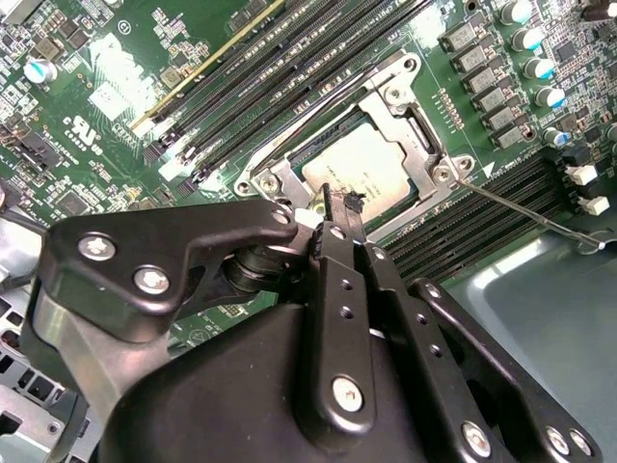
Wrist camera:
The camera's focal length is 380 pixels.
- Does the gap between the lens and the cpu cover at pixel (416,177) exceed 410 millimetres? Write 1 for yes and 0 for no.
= 0
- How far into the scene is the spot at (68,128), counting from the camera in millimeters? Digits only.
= 172
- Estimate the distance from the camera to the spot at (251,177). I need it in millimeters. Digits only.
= 184
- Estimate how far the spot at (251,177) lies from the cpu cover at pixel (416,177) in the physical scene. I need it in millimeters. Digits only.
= 79
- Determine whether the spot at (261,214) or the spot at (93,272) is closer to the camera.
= spot at (93,272)
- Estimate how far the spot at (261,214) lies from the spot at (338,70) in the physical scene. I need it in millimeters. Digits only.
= 87
